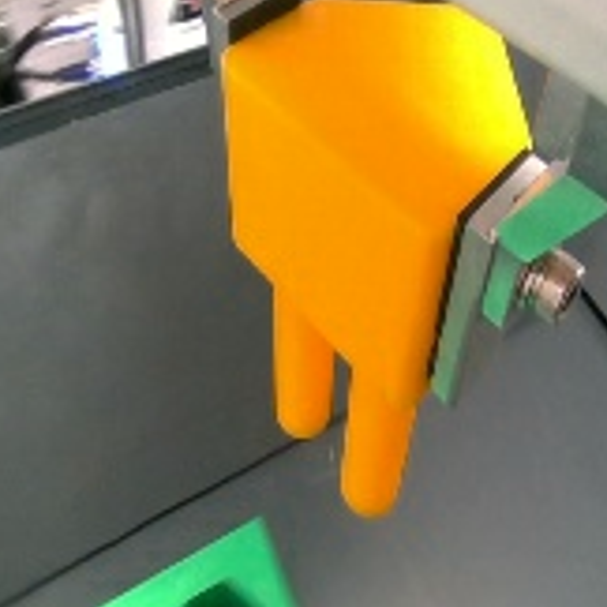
* **nearer item, the spot at pixel [395, 121] vs the spot at pixel [294, 406]:** the spot at pixel [395, 121]
* **the spot at pixel [43, 189] z-depth:** 374 mm
* **depth reading for the spot at pixel [376, 170]:** 122 mm
* **depth order the spot at pixel [65, 417] vs the spot at pixel [391, 346] - farther:** the spot at pixel [65, 417]
* **the spot at pixel [294, 406] to the spot at pixel [395, 121] straight line:** 86 mm
* **the spot at pixel [391, 346] to the spot at pixel [43, 189] straight line:** 308 mm
